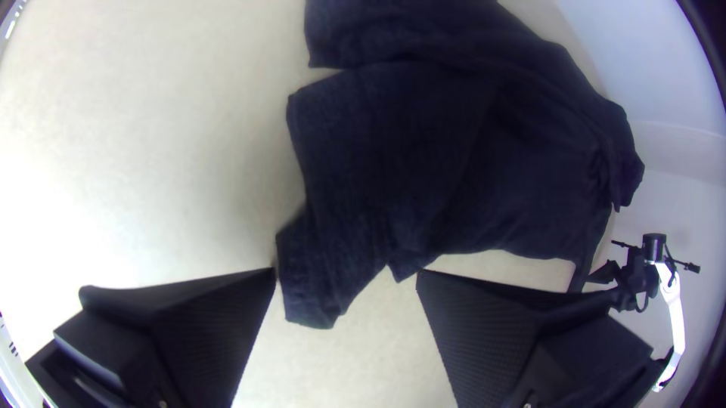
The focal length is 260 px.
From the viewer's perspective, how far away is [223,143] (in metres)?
0.101

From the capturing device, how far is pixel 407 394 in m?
0.176

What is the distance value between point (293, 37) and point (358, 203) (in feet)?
0.282

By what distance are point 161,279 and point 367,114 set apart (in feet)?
0.402

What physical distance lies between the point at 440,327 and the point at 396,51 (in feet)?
0.414

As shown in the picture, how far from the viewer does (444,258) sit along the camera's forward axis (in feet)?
0.518

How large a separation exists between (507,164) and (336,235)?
0.420 ft

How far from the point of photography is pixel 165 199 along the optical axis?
0.308 ft

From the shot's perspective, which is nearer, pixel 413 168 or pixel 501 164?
pixel 413 168

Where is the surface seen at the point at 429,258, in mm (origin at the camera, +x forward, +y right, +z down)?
(142, 49, 28)

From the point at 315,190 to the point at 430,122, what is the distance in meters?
0.066

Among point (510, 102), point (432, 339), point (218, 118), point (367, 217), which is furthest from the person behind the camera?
point (432, 339)

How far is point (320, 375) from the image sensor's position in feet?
0.455

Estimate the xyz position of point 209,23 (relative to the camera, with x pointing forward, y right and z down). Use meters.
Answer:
(0.086, -0.063, -0.087)

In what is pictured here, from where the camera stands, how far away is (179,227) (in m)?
0.098

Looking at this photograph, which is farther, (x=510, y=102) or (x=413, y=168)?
(x=510, y=102)

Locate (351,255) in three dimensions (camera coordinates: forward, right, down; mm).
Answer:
(120, 3, 22)

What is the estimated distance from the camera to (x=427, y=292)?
10.2 cm

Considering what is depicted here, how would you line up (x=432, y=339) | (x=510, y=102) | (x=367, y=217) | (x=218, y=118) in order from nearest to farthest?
1. (x=218, y=118)
2. (x=367, y=217)
3. (x=510, y=102)
4. (x=432, y=339)

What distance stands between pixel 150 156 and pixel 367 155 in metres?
0.097

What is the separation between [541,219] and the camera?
0.184 m

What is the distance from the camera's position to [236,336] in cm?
7.7
